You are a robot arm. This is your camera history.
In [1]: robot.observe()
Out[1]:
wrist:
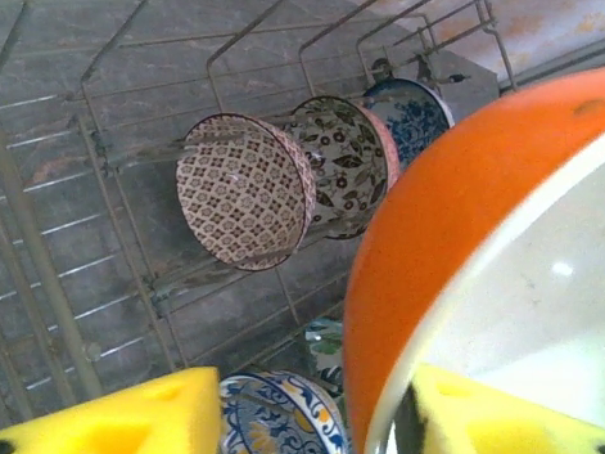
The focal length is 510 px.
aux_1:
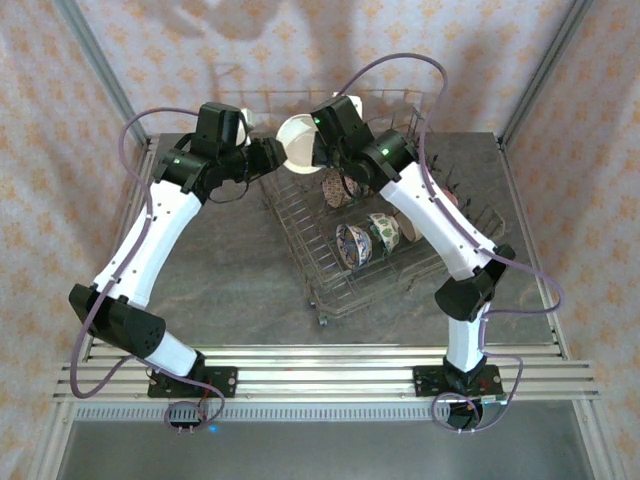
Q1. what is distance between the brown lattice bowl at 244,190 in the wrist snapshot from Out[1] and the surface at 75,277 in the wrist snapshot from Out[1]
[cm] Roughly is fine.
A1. 15 cm

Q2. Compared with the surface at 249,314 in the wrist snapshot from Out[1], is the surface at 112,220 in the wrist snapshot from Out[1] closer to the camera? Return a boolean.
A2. true

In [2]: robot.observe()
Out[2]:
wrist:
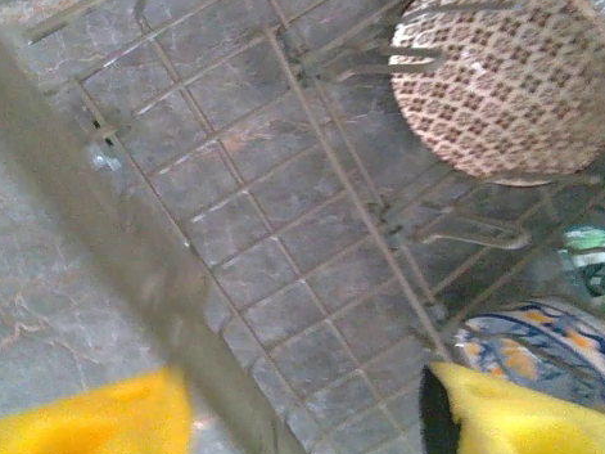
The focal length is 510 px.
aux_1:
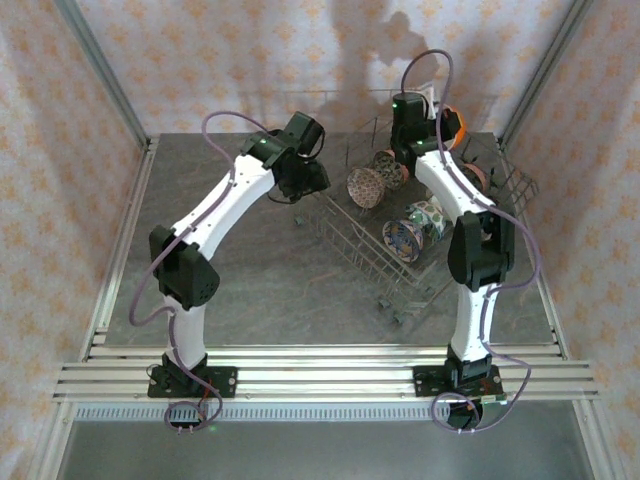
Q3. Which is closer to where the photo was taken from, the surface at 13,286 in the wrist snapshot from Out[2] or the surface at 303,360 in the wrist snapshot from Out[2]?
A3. The surface at 13,286 in the wrist snapshot from Out[2], by the look of it.

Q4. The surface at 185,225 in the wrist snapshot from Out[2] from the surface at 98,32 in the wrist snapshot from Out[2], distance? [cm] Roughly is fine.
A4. Around 11 cm, point to point.

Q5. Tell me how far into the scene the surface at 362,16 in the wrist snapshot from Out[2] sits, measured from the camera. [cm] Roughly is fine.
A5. Approximately 31 cm.

